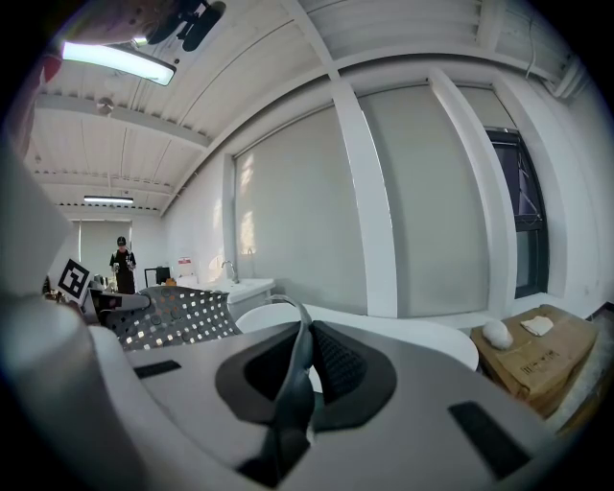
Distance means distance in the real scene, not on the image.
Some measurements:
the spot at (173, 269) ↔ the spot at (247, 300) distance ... 11.9 ft
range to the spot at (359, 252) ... 3.7 ft
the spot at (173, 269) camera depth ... 9.8 ft
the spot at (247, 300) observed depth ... 3.5 ft
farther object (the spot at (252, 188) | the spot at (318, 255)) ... The spot at (252, 188)
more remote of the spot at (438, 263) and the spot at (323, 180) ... The spot at (323, 180)
